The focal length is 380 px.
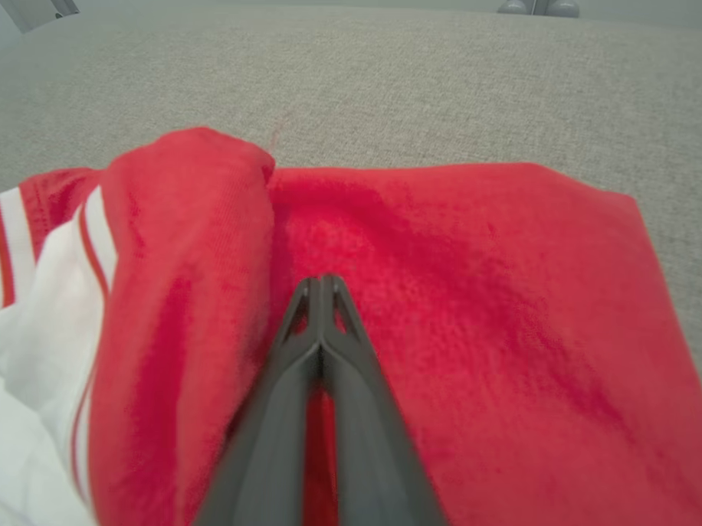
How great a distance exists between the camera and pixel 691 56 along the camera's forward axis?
8.08 inches

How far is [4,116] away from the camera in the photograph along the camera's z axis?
10.64 inches

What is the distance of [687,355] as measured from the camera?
11.8 centimetres

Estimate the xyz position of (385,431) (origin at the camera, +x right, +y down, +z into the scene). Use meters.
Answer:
(0.005, 0.027, 0.062)

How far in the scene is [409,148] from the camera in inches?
7.10

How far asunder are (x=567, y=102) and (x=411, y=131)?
0.075m

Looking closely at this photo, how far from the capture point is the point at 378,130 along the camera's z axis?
0.625ft

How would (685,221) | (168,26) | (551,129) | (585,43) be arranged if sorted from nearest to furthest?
1. (685,221)
2. (551,129)
3. (585,43)
4. (168,26)

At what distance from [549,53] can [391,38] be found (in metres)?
0.095

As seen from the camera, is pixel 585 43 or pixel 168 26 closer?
pixel 585 43

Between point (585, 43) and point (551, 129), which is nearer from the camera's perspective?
point (551, 129)

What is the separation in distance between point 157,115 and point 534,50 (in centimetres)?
23.1

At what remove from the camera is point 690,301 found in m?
0.129

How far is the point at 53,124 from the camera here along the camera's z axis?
25.1 cm

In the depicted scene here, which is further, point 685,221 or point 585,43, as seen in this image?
point 585,43

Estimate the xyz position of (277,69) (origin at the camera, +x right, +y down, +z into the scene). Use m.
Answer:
(-0.048, -0.128, 0.243)

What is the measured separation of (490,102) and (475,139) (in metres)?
0.030

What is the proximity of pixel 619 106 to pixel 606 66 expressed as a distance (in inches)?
1.49

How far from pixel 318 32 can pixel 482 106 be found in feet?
0.490

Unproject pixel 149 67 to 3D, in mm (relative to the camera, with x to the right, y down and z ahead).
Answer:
(-160, -156, 278)

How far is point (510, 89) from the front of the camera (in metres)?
0.198

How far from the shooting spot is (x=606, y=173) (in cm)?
16.0

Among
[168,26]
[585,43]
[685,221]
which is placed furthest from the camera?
[168,26]
